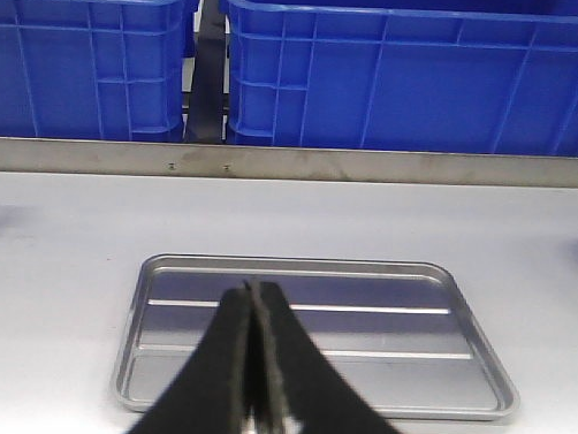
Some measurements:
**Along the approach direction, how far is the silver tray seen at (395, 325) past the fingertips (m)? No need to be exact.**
It's 0.24 meters.

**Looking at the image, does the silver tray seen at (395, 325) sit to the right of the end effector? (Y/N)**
Y.

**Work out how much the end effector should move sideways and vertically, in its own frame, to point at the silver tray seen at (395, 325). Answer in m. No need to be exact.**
Shift 0.10 meters right and 0.17 meters down.

